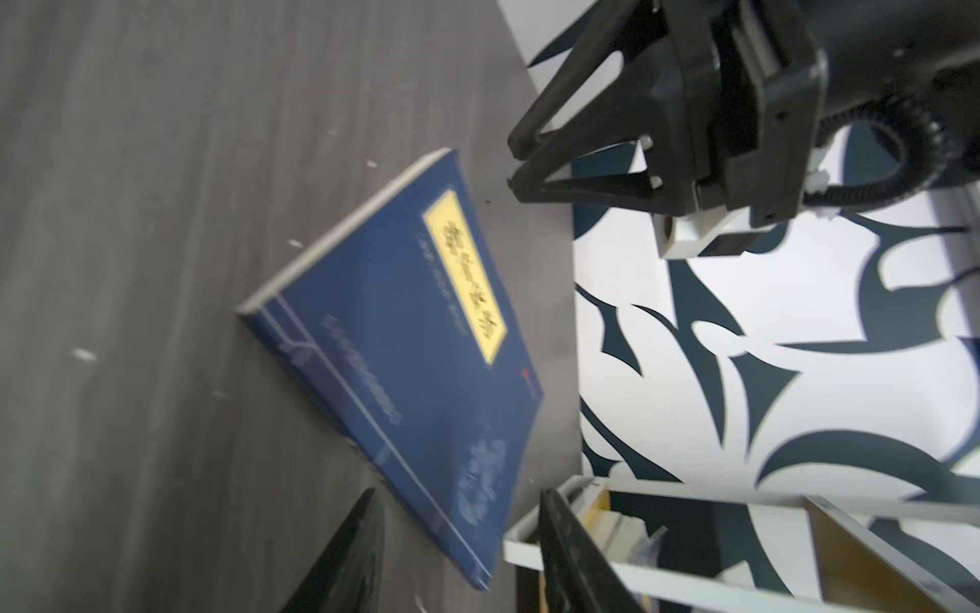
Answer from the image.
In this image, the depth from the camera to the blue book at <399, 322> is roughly 14.0 cm.
